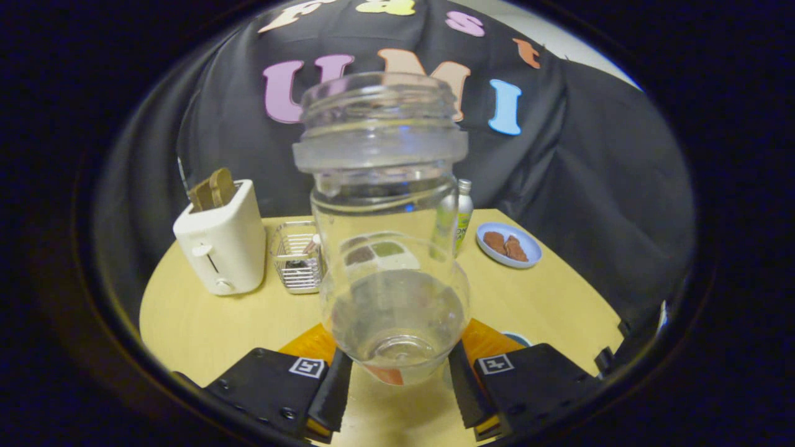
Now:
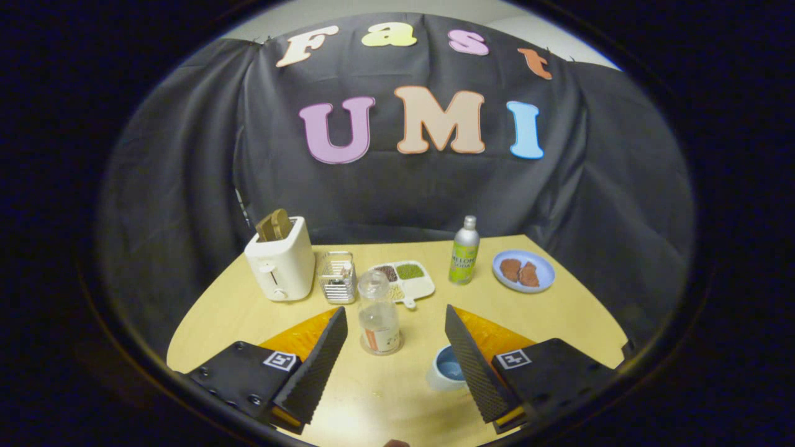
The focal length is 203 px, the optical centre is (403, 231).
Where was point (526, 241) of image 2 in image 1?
[501, 216]
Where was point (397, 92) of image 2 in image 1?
[381, 52]
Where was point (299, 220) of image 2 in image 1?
[246, 183]
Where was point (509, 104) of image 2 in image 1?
[493, 81]
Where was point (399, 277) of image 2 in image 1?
[375, 254]
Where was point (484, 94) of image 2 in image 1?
[470, 68]
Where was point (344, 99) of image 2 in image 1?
[319, 56]
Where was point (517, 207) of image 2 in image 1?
[490, 181]
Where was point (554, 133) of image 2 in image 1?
[533, 115]
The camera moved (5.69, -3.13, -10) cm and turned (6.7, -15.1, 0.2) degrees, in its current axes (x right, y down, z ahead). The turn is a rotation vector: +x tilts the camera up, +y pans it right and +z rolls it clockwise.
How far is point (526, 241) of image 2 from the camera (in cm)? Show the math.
Same point in image 1: (501, 216)
Lens distortion: too large to triangulate
Depth by eye: about 66.4 cm
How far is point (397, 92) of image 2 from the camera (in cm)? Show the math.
Same point in image 1: (381, 52)
Lens distortion: too large to triangulate
Depth by eye: about 56.9 cm
